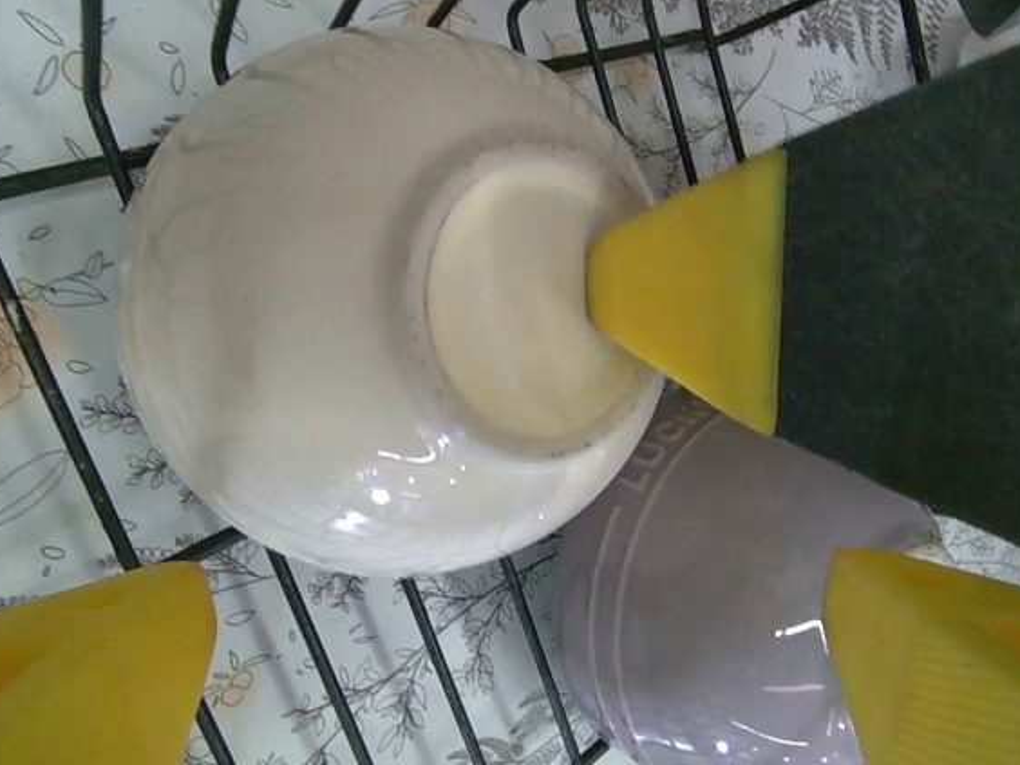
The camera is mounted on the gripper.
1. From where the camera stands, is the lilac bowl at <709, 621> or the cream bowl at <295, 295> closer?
cream bowl
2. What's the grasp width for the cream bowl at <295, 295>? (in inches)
2.9
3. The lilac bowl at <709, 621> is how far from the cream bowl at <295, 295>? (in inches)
4.8
